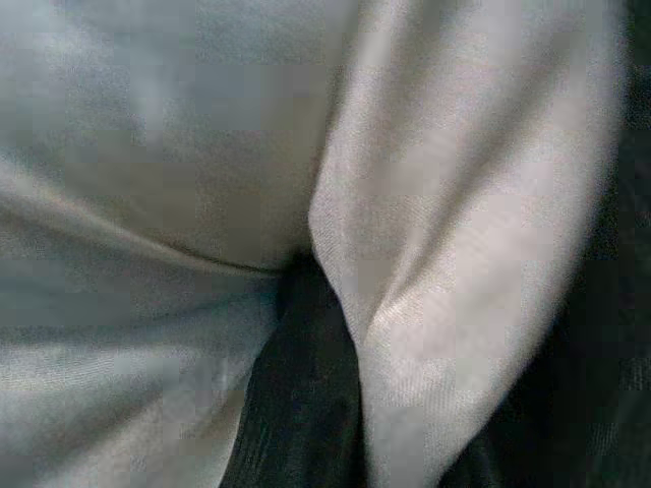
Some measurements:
Q1. depth from camera for the spot at pixel <478, 192>
A1. Somewhere near 2.2 in.

Q2. Quick one: depth of the spot at pixel <465, 451>?
A2. 2.1 in.

Q3. I'd like to know the distance between the spot at pixel <392, 158> and the spot at pixel <330, 275>.
A3. 0.8 in

Q4. Would you say the spot at pixel <17, 407> lies more than 1.3 in from where the camera is? Yes or no?
A4. Yes

Q5. Give the depth of the spot at pixel <112, 370> relative to the camera.
A5. It's about 2.8 in away.

